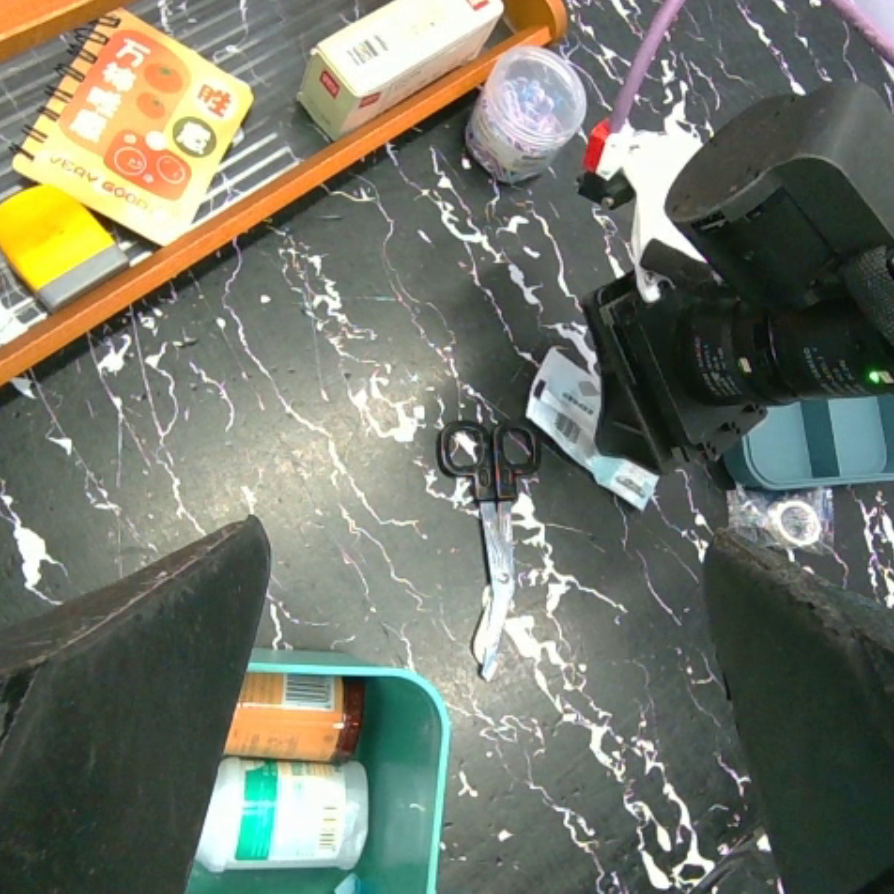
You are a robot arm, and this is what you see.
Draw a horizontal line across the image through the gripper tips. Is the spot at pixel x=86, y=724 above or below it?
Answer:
below
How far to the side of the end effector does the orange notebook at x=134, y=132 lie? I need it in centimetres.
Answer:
left by 18.0 cm
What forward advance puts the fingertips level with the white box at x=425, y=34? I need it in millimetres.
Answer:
339 mm
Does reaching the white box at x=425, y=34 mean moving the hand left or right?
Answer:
left
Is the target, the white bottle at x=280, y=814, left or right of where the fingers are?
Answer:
left
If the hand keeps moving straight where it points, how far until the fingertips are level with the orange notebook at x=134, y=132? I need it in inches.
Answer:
10.9 in
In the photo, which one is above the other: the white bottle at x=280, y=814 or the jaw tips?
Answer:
the jaw tips
